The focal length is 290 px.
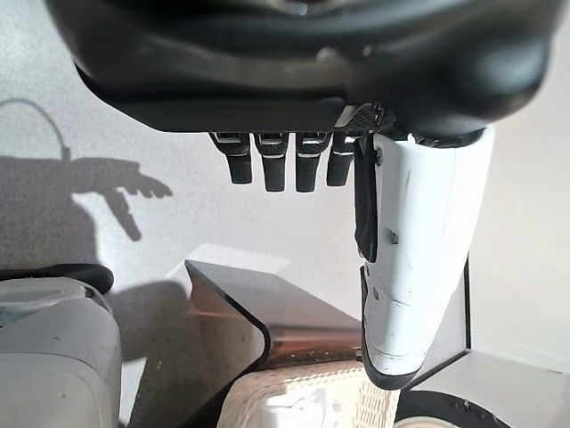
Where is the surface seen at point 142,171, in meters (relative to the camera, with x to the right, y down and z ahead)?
(-0.321, -0.084, 0.624)

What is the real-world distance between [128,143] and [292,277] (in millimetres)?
556

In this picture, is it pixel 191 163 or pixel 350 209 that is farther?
pixel 350 209

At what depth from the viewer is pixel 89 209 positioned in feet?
1.85

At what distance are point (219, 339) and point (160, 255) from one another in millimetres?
257

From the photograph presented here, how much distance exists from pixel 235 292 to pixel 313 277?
1.460 ft

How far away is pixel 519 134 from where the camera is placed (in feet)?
3.97

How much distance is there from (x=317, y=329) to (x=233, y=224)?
0.38 metres

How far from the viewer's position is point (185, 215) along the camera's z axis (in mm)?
679

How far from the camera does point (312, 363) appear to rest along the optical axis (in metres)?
0.44

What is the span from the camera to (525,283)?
53.44 inches

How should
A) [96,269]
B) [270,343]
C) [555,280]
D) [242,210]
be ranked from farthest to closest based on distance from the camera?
[555,280]
[242,210]
[96,269]
[270,343]

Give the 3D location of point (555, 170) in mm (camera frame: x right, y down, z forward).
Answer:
(1068, -162, 1164)

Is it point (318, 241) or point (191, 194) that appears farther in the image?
point (318, 241)

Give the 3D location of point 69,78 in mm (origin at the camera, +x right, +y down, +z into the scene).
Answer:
(-422, -252, 549)

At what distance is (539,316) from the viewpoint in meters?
1.34

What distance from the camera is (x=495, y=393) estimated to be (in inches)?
44.88

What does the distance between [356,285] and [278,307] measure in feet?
2.02

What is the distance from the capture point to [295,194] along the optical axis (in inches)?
35.11

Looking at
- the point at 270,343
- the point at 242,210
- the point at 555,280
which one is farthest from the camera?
the point at 555,280

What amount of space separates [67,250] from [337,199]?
0.75 meters

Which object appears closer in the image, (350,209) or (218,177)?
(218,177)

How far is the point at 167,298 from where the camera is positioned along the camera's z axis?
646 millimetres
